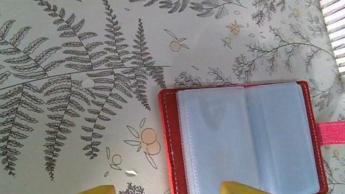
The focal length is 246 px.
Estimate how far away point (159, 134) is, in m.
0.16
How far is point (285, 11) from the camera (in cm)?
24.3
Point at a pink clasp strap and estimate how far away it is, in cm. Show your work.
Position in the image: (341, 132)
Endpoints: (339, 120), (340, 144)
Span in pixels = sqrt((340 - 339)**2 + (144 - 120)**2) = 24 px
True span ~ 2.2 cm
Distance from the camera = focal length * true span / span in pixels = 246 * 2.2 / 24 = 22.6 cm
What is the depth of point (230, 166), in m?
0.16
